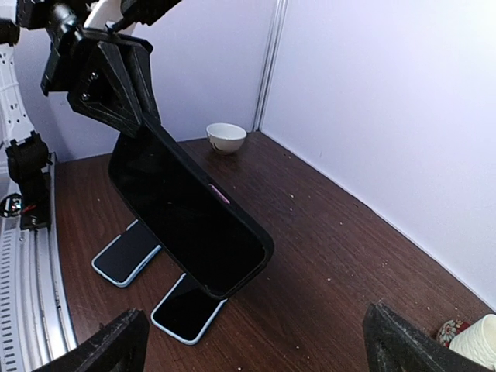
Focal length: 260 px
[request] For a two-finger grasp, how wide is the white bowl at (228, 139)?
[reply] About 4.0 in.
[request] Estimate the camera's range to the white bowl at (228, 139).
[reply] About 27.9 in.
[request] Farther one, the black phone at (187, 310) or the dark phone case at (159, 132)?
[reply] The black phone.
